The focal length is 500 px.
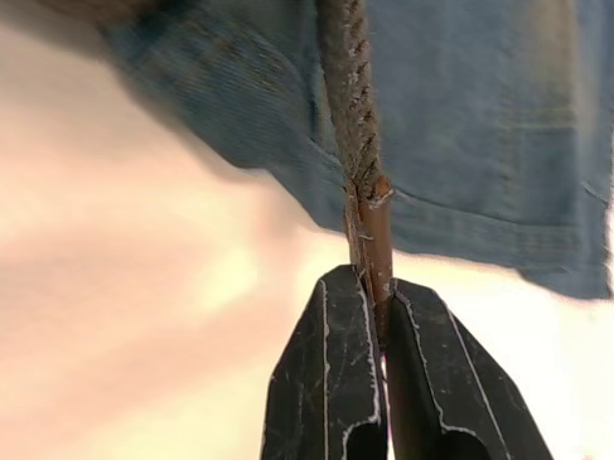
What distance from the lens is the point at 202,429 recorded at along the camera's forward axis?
0.135 metres

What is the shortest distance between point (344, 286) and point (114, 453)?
0.075 meters

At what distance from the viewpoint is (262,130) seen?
13.6 centimetres

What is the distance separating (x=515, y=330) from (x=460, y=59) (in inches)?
5.69

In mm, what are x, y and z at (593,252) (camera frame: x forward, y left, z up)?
(339, -203, -16)

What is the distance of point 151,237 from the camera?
128mm

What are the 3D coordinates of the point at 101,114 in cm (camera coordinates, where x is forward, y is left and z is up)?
(12.0, 4.8, 2.7)

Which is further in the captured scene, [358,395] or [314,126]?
[314,126]

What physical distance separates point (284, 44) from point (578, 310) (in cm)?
30.1

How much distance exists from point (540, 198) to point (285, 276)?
6.35 inches

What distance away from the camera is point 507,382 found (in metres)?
0.067

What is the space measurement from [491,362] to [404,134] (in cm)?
13.9

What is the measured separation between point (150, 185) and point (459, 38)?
0.531ft

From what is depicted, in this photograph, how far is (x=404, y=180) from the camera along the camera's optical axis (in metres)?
0.194

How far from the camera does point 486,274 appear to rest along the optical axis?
0.249 meters

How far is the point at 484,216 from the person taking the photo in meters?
0.224

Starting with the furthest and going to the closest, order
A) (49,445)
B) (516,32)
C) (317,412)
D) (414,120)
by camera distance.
(516,32)
(414,120)
(49,445)
(317,412)

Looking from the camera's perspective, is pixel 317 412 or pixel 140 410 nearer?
pixel 317 412

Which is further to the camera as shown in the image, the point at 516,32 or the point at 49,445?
the point at 516,32

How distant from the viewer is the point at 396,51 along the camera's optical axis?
193 mm

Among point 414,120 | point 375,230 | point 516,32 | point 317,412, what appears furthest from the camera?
point 516,32

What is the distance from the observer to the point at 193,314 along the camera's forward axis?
0.442ft

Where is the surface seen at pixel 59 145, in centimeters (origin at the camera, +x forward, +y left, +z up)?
(11.4, 5.5, 1.9)
